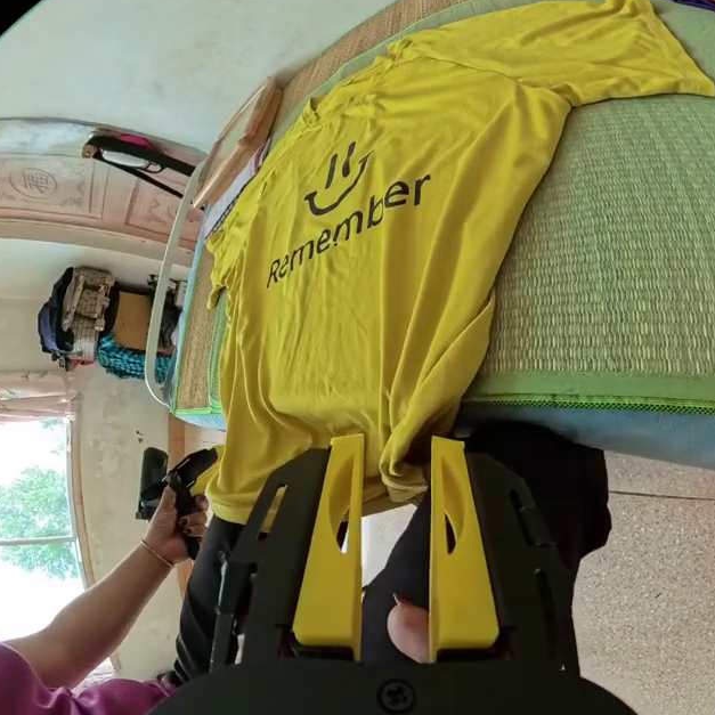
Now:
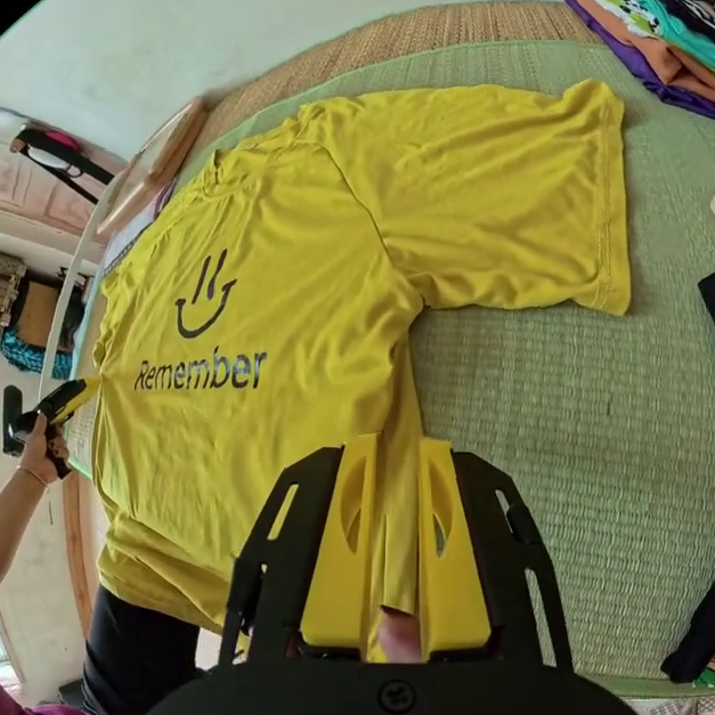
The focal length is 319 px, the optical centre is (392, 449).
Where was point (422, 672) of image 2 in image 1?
on the gripper
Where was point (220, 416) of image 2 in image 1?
[378, 245]
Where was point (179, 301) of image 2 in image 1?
[309, 195]
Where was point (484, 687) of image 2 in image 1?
on the gripper
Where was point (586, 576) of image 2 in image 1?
out of view
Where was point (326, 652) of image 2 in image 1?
on the gripper
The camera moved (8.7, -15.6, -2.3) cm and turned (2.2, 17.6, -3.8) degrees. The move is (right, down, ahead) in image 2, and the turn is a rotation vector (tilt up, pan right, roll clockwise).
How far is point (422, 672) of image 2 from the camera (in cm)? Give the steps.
In image 1: it moves with the camera, so can't triangulate
Depth by eye: about 4.8 cm
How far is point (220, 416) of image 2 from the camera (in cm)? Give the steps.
In image 1: (378, 245)
Lens distortion: too large to triangulate
Depth by eye: about 28.8 cm
